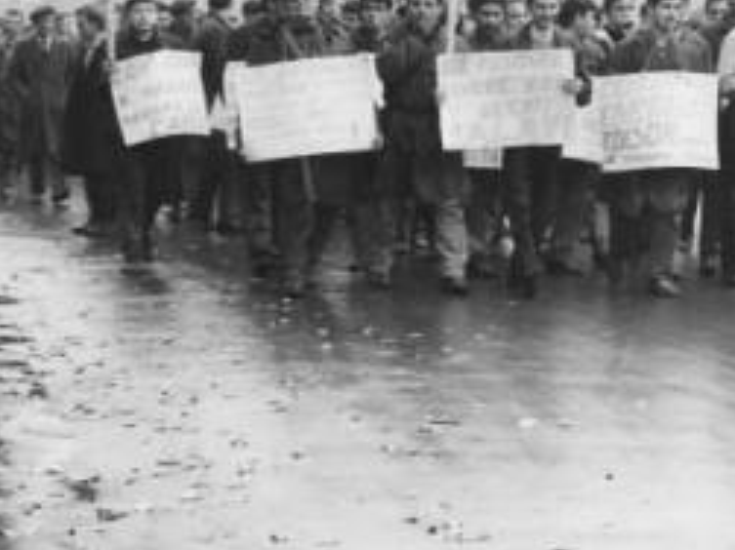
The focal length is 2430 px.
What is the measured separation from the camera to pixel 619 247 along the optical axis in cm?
1487

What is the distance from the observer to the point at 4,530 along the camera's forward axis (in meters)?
7.20

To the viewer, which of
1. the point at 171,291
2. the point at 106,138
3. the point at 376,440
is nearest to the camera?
the point at 376,440

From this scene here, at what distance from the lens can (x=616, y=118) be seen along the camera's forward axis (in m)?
14.3

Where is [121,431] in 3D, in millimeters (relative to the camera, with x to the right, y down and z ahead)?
(-914, 582, 8984)

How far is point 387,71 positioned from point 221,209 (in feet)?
14.7

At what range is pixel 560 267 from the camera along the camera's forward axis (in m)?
15.4

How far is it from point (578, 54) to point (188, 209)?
567cm

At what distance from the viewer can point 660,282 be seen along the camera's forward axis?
14.2 m

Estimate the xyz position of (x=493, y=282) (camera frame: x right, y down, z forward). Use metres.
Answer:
(0.76, 0.04, 14.77)

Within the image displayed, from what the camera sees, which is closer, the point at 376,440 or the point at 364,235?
the point at 376,440

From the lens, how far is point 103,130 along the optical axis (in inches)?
673

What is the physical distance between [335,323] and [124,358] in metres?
1.72

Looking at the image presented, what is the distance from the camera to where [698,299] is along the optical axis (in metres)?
14.0

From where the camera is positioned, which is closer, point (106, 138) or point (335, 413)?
point (335, 413)

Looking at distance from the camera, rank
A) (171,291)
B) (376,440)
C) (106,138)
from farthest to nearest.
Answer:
(106,138) → (171,291) → (376,440)

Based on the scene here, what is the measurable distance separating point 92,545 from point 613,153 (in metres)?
7.65

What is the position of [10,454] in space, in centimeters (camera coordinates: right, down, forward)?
(-125, 63, 846)

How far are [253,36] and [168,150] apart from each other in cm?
194

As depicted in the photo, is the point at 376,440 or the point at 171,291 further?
the point at 171,291

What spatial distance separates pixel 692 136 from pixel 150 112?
3457 millimetres

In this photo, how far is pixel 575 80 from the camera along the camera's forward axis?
46.3 feet

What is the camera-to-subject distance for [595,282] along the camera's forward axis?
15024 mm
